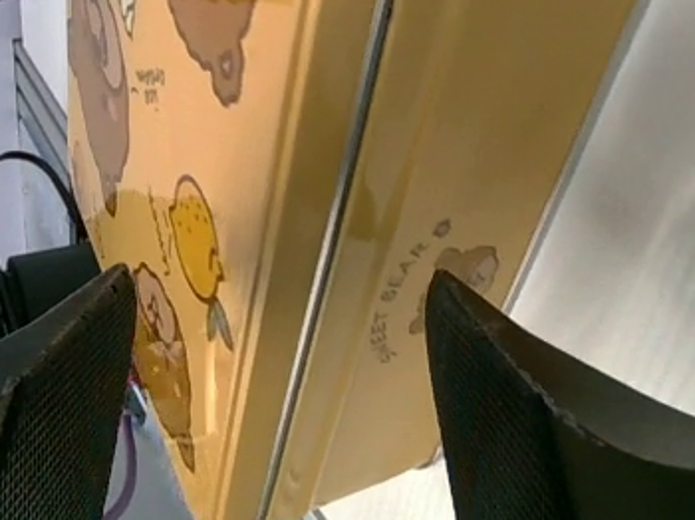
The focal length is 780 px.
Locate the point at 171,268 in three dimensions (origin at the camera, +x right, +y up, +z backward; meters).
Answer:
(-0.044, -0.002, -0.195)

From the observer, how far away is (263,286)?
0.483ft

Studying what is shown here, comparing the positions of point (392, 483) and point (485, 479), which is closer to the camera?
point (485, 479)

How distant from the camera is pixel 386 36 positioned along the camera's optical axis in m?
0.120

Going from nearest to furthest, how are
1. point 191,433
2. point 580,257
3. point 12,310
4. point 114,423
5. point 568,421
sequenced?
point 568,421
point 114,423
point 580,257
point 191,433
point 12,310

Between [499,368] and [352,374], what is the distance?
0.074 metres

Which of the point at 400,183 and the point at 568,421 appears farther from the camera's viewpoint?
the point at 400,183

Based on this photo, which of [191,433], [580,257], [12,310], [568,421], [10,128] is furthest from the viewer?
[10,128]

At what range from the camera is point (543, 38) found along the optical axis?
13.8 centimetres

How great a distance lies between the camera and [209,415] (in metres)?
0.185

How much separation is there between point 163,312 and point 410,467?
0.273 ft

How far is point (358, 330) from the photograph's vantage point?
168 mm

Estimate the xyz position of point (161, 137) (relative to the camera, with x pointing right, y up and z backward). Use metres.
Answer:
(-0.045, 0.030, -0.184)

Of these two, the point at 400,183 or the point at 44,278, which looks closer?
the point at 400,183

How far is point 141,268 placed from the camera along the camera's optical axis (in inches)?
8.81

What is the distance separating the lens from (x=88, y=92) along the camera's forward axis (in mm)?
252

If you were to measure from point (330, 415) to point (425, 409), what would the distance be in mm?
36

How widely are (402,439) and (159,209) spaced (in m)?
0.089

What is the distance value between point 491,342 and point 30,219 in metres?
0.722

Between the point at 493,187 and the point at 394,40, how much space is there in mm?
50

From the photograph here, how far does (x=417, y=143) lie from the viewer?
14.0cm

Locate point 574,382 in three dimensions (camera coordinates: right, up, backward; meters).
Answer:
(0.028, -0.015, -0.099)

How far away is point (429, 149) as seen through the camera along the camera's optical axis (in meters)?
0.143
